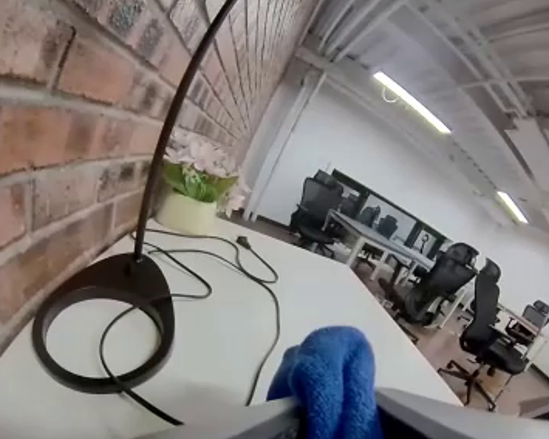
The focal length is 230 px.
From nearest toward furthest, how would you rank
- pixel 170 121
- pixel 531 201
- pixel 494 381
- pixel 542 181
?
1. pixel 170 121
2. pixel 494 381
3. pixel 542 181
4. pixel 531 201

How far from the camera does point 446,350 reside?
6.162 ft

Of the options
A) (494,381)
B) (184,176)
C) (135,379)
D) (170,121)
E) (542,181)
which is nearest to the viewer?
(135,379)

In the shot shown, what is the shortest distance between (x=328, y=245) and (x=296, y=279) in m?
2.41

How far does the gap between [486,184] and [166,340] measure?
518.9 cm

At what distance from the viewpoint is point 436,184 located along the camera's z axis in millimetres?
3791

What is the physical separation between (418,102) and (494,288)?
86.97 inches

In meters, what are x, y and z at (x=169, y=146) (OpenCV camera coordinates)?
(-0.209, -0.148, 0.471)

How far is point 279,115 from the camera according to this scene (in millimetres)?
3558

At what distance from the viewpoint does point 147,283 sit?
0.921ft

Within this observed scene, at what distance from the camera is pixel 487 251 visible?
3617 millimetres

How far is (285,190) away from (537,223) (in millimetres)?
4998

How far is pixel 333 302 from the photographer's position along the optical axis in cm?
46.2

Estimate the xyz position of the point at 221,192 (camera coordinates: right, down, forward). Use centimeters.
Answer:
(-11.7, -6.1, 54.3)

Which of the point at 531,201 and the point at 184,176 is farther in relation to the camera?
the point at 531,201

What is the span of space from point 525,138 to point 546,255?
2.87m

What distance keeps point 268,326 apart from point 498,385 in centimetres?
264.7

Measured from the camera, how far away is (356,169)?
3.77 m

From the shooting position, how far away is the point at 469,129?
2.49 m

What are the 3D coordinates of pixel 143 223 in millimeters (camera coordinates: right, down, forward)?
(-166, 0, 295)

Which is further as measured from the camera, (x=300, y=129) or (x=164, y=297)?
(x=300, y=129)

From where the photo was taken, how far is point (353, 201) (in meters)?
3.86

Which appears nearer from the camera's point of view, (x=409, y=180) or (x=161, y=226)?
(x=161, y=226)
